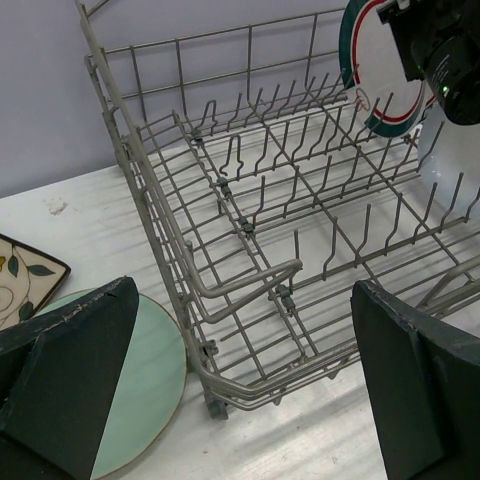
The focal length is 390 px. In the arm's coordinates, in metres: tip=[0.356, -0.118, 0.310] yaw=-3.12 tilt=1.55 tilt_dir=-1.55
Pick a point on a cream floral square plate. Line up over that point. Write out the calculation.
Cream floral square plate: at (0, 280)
Going straight down, the gripper lands at: (239, 448)
Gap right in the image ≈ -0.297 m
Gap up in the image ≈ 0.177 m
Image right, in the arm's axes = (cos(yaw), sin(yaw)) = (cos(-3.12), sin(-3.12)) = (-1.000, -0.022)
Image up, in the arm's axes = (-sin(yaw), cos(yaw)) = (0.022, -1.000)
Move = gap right × image right + gap up × image up = -0.297 × (-1.000, -0.022) + 0.177 × (0.022, -1.000) = (0.301, -0.170) m
Target = tip + move = (0.356, -0.118) + (0.301, -0.170) = (0.657, -0.288) m
Distance to move = √(0.301² + (-0.170)²) = 0.346 m
Lined up to begin with (within 0.02 m)? 0.346 ≥ 0.02, so no
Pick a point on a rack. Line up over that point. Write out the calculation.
Rack: at (274, 204)
Going straight down, the gripper lands at: (239, 448)
Gap right in the image ≈ 0.040 m
Gap up in the image ≈ 0.312 m
Image right, in the arm's axes = (cos(yaw), sin(yaw)) = (cos(-3.12), sin(-3.12)) = (-1.000, -0.022)
Image up, in the arm's axes = (-sin(yaw), cos(yaw)) = (0.022, -1.000)
Move = gap right × image right + gap up × image up = 0.040 × (-1.000, -0.022) + 0.312 × (0.022, -1.000) = (-0.033, -0.313) m
Target = tip + move = (0.356, -0.118) + (-0.033, -0.313) = (0.323, -0.431) m
Distance to move = √((-0.033)² + (-0.313)²) = 0.315 m
Lined up to begin with (within 0.02 m)? 0.315 ≥ 0.02, so no
